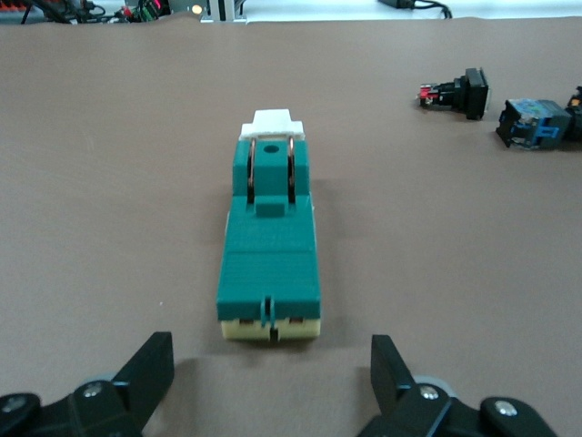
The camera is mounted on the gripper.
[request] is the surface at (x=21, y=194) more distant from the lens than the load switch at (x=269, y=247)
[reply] yes
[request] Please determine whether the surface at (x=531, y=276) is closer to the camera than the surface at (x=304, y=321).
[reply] no
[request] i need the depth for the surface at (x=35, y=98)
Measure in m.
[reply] 0.363 metres
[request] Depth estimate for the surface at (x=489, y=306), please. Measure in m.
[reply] 0.173 metres
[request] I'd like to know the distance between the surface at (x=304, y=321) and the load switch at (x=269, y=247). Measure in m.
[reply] 0.037 metres
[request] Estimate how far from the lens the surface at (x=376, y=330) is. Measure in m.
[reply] 0.163 metres
